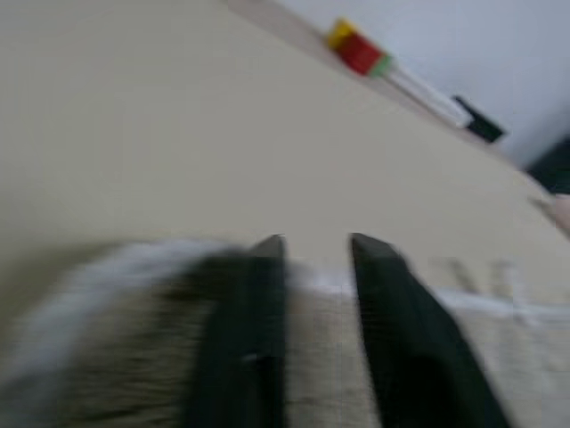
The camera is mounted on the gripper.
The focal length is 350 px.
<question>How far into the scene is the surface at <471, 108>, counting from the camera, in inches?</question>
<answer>28.3 in</answer>
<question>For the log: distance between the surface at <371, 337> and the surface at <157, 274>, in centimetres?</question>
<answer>5.2 cm</answer>
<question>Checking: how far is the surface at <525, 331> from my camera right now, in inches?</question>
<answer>7.6 in</answer>
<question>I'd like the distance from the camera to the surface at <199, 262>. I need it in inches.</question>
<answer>3.7 in</answer>
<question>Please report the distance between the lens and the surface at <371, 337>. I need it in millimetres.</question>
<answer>76 mm</answer>
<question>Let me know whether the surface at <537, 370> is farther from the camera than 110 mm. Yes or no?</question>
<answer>Yes</answer>
